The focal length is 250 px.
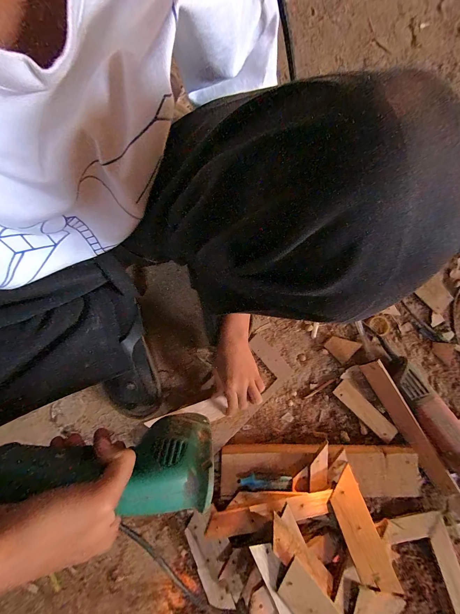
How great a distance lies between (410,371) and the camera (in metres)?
0.466

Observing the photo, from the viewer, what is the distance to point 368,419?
48.0cm

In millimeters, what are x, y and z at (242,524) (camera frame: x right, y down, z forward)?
(20, 351, 412)

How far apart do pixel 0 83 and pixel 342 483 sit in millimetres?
578

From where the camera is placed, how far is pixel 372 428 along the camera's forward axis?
47.9cm

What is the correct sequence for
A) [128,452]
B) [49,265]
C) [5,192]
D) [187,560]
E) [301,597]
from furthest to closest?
[187,560] > [301,597] > [49,265] > [128,452] > [5,192]

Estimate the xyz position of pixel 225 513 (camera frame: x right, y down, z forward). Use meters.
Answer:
(-0.007, 0.342, 0.423)

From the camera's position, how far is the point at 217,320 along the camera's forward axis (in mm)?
417

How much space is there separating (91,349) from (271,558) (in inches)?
15.48

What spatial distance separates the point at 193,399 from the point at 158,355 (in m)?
0.109

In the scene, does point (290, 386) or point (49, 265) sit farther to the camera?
point (290, 386)

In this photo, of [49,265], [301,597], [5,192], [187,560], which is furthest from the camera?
[187,560]

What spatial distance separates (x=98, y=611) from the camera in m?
0.429

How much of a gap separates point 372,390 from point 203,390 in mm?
319

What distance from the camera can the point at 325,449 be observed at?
42.7cm

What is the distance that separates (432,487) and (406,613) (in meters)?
0.202

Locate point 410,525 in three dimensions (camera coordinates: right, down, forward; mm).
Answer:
(329, 396, 463)

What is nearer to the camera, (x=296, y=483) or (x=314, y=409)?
(x=296, y=483)

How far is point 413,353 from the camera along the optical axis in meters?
0.515

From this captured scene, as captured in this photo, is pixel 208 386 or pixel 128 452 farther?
pixel 208 386

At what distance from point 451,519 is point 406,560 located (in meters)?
0.110

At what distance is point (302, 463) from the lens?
0.433 m

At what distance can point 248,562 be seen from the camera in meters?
0.410
